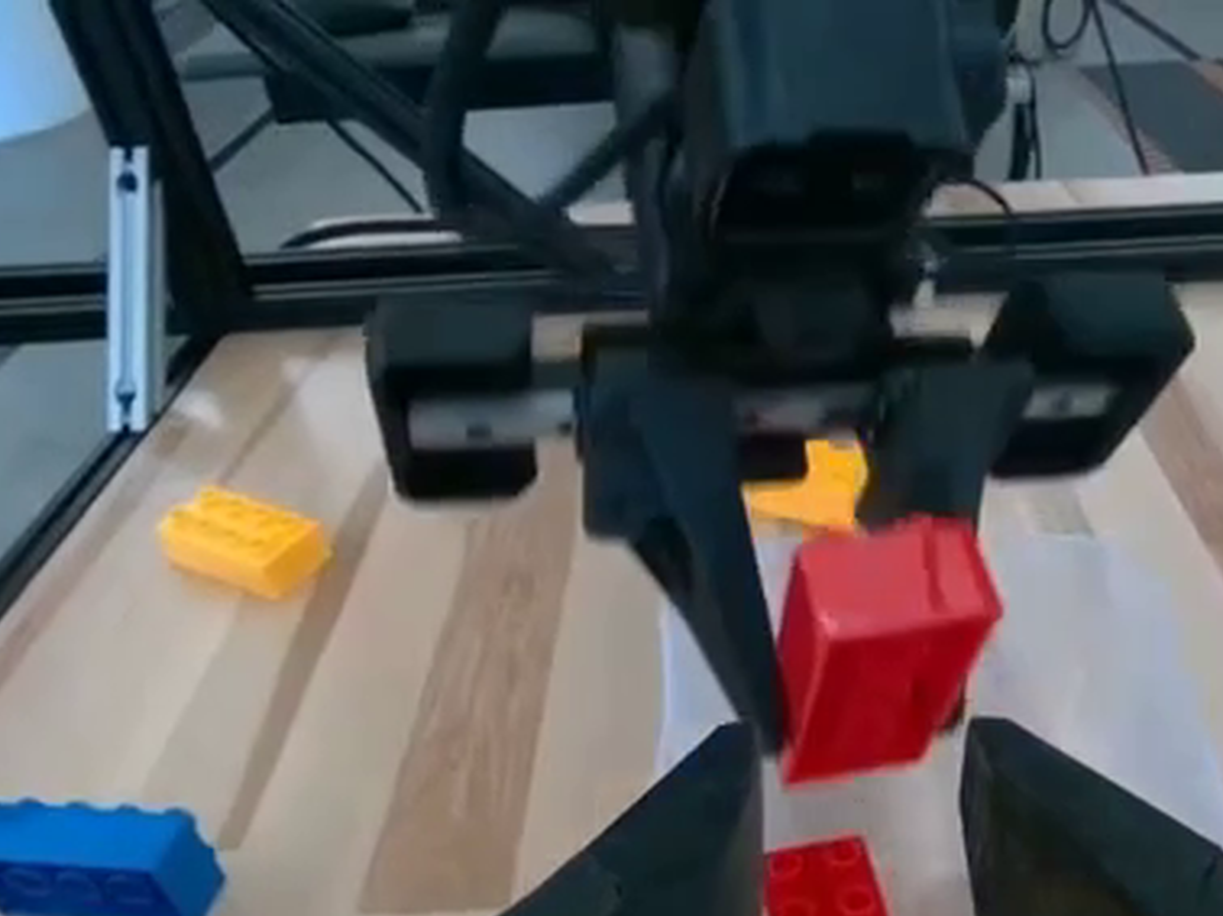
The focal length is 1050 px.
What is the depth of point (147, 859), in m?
0.294
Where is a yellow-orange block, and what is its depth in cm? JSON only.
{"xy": [237, 538], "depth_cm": 42.7}
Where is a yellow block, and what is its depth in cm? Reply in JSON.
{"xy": [833, 470], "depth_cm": 45.1}
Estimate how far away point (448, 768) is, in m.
0.355
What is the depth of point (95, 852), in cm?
29.6
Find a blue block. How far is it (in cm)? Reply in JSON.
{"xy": [79, 862], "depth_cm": 29.4}
